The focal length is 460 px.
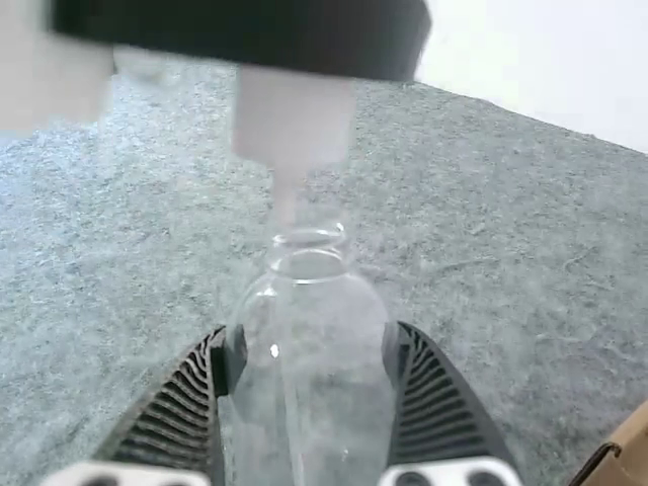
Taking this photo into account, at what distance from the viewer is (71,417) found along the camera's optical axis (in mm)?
217

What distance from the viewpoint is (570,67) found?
368 millimetres

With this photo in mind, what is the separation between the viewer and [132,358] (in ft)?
0.781

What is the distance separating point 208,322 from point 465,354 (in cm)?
13.7

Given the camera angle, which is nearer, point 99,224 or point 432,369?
point 432,369

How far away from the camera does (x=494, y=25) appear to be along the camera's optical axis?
392mm

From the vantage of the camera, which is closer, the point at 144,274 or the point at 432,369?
the point at 432,369

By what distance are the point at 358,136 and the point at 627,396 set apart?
257mm

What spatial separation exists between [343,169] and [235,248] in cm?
10.7

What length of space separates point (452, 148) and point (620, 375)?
0.667ft

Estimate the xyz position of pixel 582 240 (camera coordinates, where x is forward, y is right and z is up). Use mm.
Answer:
(286, 156, 2)

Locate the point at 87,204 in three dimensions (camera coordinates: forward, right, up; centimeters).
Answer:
(32.9, -17.6, 2.9)

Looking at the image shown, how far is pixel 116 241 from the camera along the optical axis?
30.0 cm

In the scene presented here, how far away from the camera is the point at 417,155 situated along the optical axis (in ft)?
1.166

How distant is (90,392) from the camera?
0.741 feet

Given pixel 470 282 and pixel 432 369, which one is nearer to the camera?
pixel 432 369

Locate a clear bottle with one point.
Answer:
(309, 354)

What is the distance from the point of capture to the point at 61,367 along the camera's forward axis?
237 millimetres
